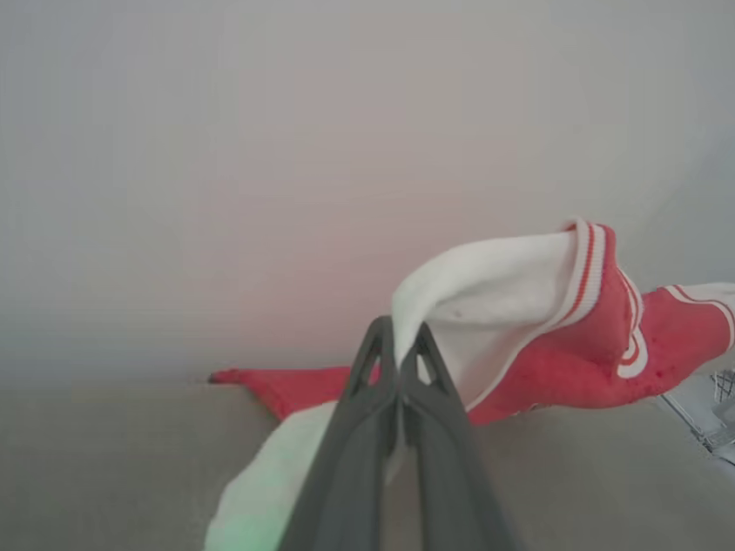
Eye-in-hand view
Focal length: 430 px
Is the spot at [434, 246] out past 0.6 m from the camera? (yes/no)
no

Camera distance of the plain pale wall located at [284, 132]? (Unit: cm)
The depth is 29.9 cm.

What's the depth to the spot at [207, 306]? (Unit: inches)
14.7 in from the camera.

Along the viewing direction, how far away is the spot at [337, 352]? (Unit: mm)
About 469 mm.

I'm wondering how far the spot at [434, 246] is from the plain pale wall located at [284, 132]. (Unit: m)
Best guess: 0.185 m.

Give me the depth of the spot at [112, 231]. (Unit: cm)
Somewhere near 30.8 cm.

